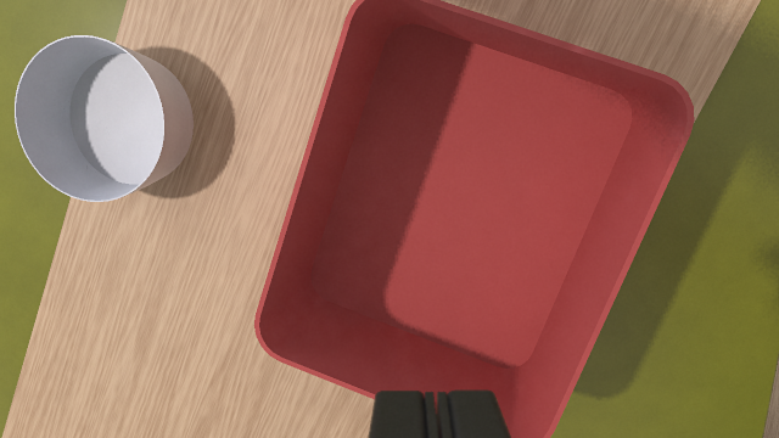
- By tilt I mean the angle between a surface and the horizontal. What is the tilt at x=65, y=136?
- 81°.
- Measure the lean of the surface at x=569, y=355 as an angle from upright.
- 0°.
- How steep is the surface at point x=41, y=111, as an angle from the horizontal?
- 82°.
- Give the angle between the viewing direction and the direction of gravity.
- 14°.
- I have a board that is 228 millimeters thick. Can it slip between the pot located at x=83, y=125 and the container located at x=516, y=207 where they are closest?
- No.
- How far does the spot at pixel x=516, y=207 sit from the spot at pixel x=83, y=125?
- 329 millimeters.
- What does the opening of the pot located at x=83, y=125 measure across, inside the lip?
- 108 millimeters.
